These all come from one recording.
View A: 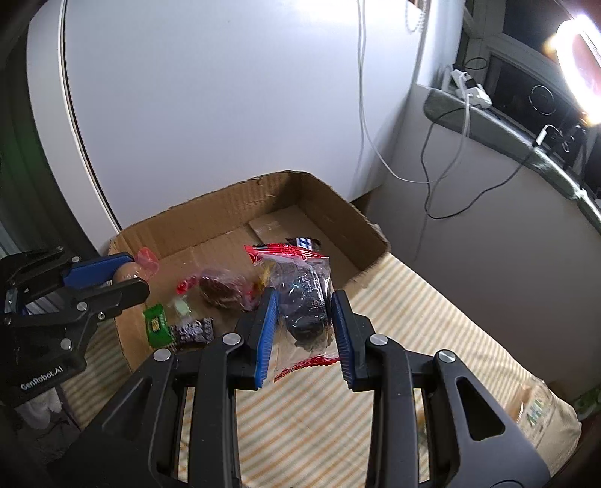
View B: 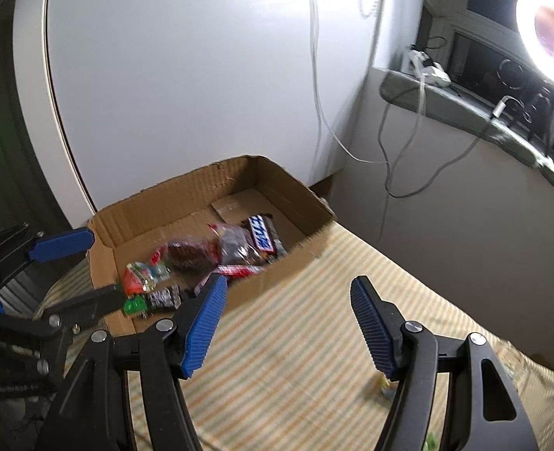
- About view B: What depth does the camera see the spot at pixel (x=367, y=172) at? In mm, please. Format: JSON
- {"answer_mm": 620}
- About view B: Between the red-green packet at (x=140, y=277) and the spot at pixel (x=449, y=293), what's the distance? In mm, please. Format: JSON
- {"answer_mm": 747}
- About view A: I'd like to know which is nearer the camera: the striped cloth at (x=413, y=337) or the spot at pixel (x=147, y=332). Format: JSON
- {"answer": "spot at pixel (x=147, y=332)"}
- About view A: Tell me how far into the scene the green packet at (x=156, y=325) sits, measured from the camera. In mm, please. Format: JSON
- {"answer_mm": 180}
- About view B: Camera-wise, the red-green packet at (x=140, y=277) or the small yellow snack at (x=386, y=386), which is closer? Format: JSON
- {"answer": "small yellow snack"}
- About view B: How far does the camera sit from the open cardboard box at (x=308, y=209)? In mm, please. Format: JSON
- {"answer_mm": 292}
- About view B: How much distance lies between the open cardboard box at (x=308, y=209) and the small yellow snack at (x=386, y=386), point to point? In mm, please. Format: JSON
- {"answer_mm": 219}
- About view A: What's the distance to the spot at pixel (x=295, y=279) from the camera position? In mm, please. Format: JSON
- {"answer_mm": 120}
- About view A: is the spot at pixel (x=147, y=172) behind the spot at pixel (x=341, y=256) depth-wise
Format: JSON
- {"answer": false}
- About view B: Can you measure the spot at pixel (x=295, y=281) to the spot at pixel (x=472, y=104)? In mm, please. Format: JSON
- {"answer_mm": 618}
